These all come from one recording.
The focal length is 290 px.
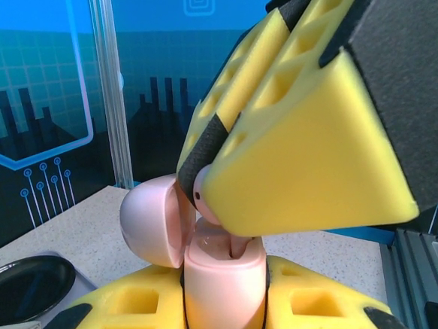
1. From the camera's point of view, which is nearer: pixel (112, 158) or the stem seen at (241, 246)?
The stem seen at (241, 246)
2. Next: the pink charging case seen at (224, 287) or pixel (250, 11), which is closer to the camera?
The pink charging case seen at (224, 287)
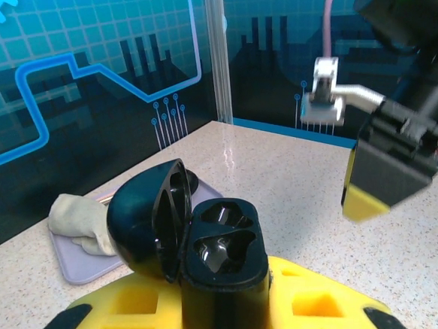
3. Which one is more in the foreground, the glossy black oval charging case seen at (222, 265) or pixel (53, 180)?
The glossy black oval charging case seen at (222, 265)
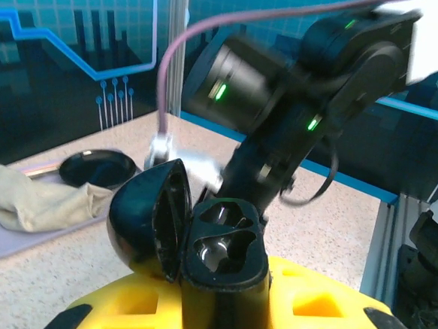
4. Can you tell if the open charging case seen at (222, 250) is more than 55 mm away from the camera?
Yep
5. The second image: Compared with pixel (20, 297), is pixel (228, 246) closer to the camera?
Yep
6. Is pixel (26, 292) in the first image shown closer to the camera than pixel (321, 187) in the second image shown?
Yep
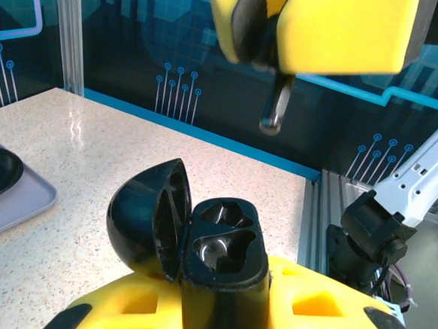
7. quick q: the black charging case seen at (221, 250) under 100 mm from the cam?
Yep
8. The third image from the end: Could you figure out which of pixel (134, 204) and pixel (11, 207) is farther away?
Pixel (11, 207)
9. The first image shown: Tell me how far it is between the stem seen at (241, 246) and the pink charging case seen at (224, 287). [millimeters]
Approximately 12 mm
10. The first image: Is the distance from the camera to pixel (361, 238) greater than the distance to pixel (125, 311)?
Yep
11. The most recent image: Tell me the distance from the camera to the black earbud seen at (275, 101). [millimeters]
Approximately 80 mm
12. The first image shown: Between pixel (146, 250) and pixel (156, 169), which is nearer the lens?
Pixel (146, 250)
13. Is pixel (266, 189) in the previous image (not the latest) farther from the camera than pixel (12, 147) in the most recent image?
Nope
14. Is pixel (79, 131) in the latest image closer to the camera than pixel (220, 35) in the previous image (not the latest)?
Nope
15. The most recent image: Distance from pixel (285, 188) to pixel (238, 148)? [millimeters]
Approximately 179 mm
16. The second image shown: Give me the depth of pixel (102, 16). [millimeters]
Approximately 616 mm
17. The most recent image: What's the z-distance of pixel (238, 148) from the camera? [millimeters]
Approximately 762 mm
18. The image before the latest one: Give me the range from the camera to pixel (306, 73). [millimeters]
Approximately 248 mm
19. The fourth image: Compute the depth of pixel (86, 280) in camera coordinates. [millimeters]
Approximately 379 mm
